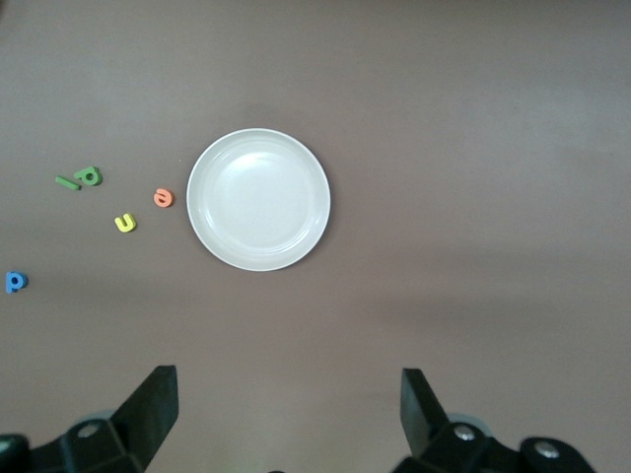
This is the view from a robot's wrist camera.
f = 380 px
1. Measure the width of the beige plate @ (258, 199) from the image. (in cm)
20.0 centimetres
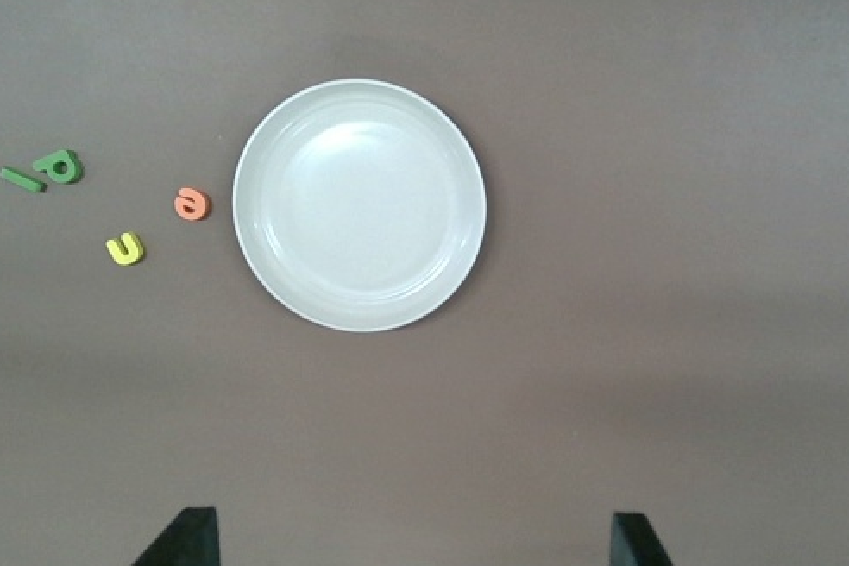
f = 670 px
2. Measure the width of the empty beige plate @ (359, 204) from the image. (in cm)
20.1 centimetres
